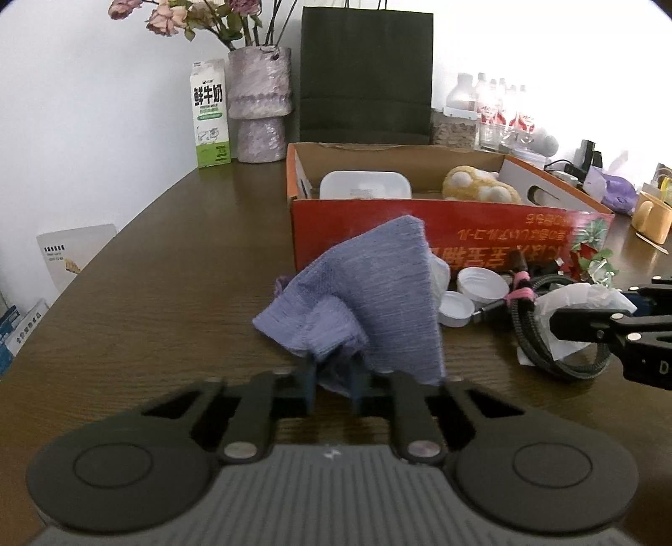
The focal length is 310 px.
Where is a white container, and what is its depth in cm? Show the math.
Pixel: (366, 185)
Endpoints: (319, 185), (410, 185)
Apparent size = 410 - 319 = 91 px
Real size ≈ 6.4 cm
Distance from the camera = focal length * real size / apparent size = 310 * 6.4 / 91 = 21.8 cm
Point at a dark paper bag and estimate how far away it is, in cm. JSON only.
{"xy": [366, 76], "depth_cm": 49.4}
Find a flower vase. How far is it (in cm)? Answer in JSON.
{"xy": [261, 105], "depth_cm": 51.0}
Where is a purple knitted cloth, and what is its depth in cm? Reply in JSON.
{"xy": [378, 294], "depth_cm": 14.9}
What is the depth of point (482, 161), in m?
0.41
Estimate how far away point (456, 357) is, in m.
0.18
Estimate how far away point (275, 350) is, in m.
0.19
